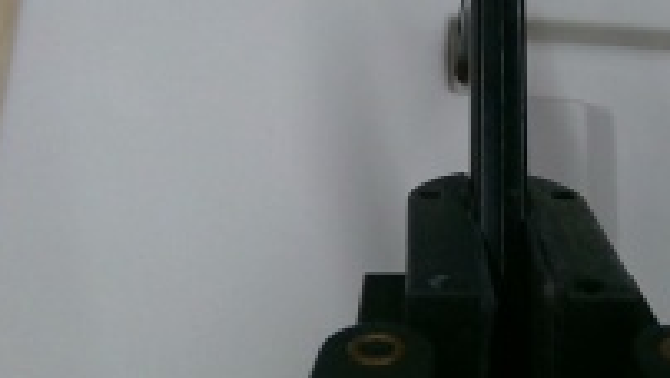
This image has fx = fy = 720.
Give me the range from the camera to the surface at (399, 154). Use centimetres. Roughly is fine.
approx. 13 centimetres
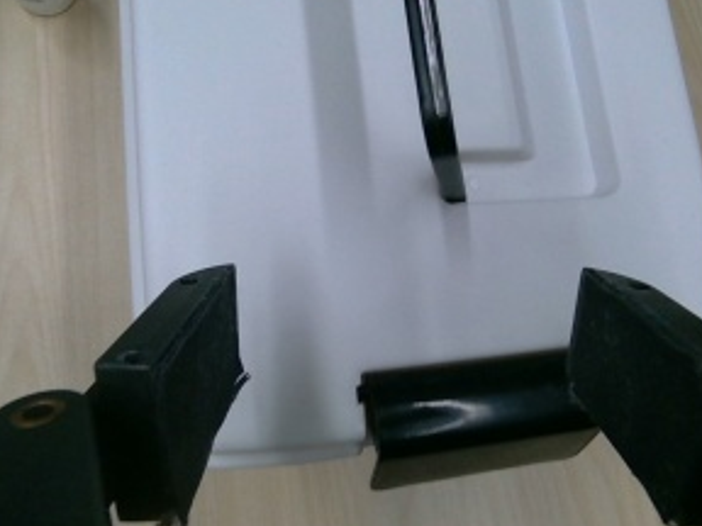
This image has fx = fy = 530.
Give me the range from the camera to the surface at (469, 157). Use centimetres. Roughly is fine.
approx. 16 centimetres
